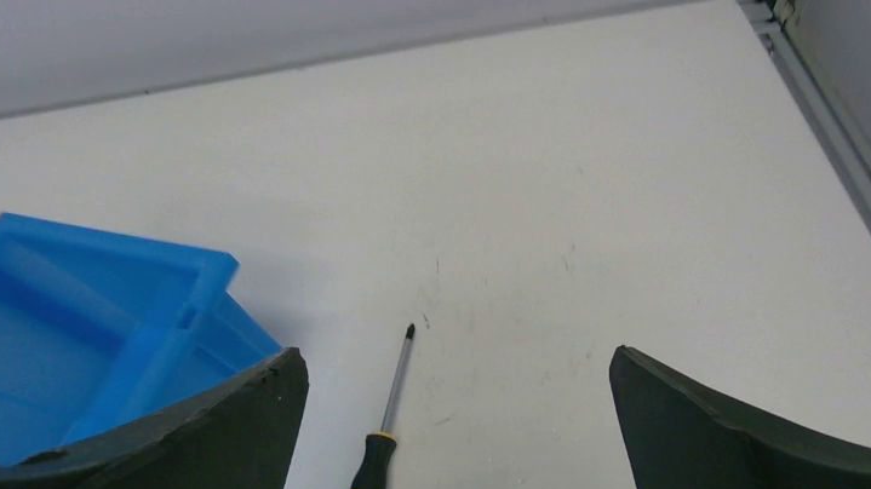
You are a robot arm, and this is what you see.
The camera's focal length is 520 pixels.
<question>5 cm forward along the gripper axis — would that still leave it short of the blue bin at pixel (102, 327)?</question>
<answer>Yes.</answer>
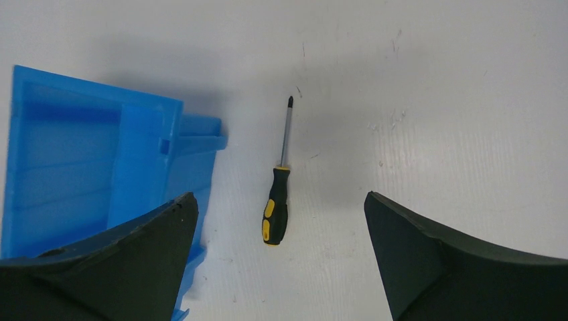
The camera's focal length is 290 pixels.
<question>34 cm forward along the gripper axis — would that still leave it short of the blue bin at pixel (109, 150)?</question>
<answer>No.</answer>
